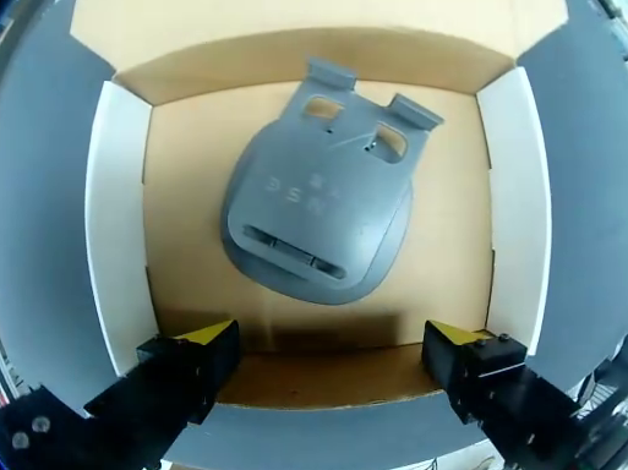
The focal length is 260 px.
Prompt: For this image, determine the depth of the phone stand. Use centimeters.
Response: 9.8 cm

Prompt: What's the actual width across the phone stand in centimeters?
Response: 8.4 cm

Prompt: How far back from the lens is the box in centimeters?
Response: 9.7 cm

